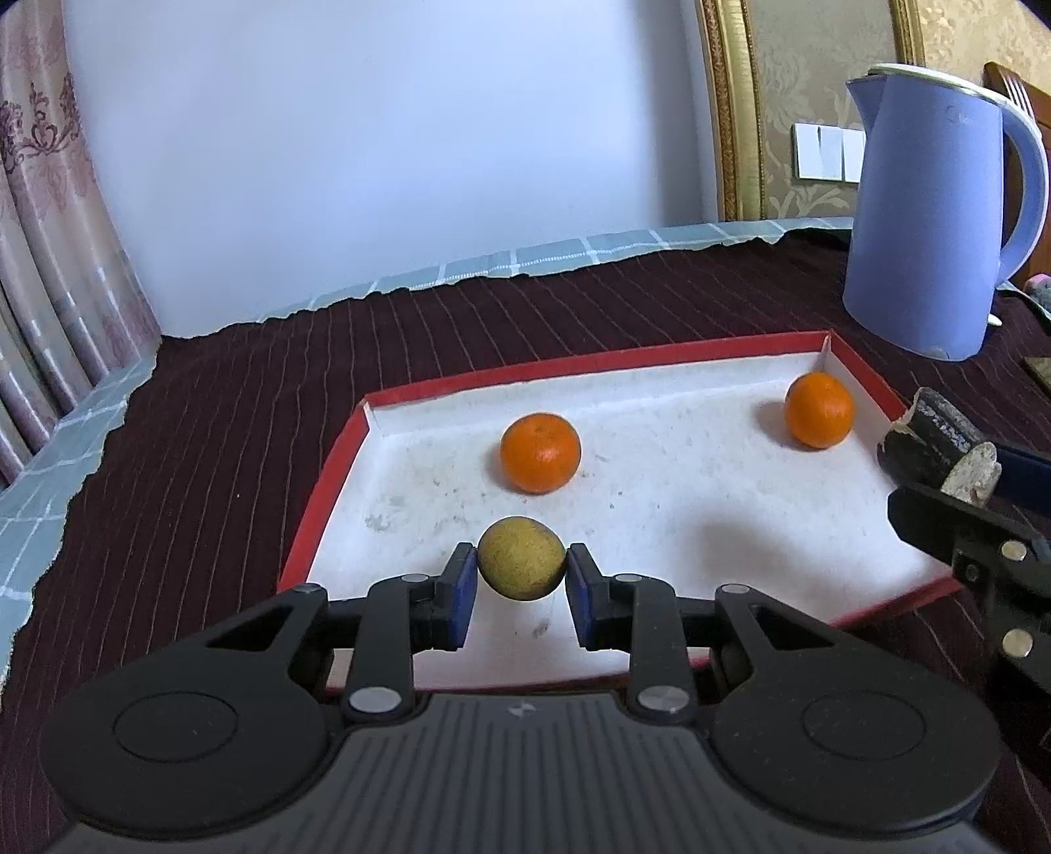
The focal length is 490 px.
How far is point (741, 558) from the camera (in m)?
0.21
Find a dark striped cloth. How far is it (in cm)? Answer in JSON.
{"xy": [180, 532], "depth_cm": 28.4}
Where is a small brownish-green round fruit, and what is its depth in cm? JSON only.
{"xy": [519, 552], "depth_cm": 13.8}
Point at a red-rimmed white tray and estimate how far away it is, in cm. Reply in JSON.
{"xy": [695, 491], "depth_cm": 24.1}
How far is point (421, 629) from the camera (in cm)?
9.7
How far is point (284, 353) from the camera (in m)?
0.47
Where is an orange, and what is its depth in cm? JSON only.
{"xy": [542, 443], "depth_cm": 24.8}
